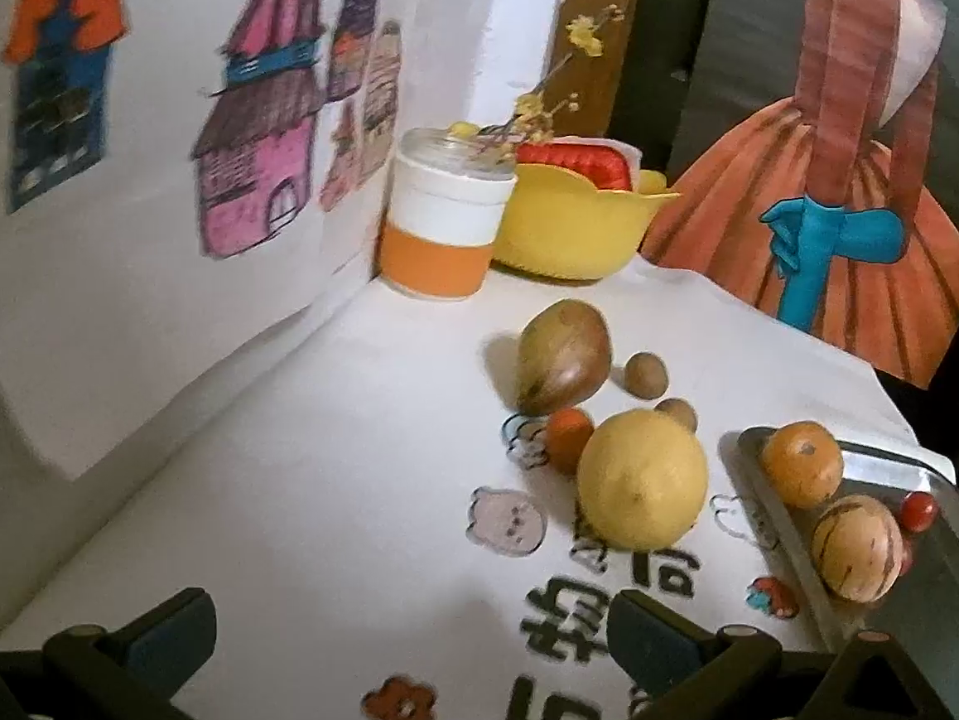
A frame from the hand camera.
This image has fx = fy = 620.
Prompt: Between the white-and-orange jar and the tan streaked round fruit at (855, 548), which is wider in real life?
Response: white-and-orange jar

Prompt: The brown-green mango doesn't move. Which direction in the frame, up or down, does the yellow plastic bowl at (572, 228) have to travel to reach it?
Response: down

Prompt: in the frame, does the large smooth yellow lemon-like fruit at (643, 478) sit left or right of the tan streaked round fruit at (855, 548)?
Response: left

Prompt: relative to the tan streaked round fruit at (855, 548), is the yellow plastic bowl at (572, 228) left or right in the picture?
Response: left

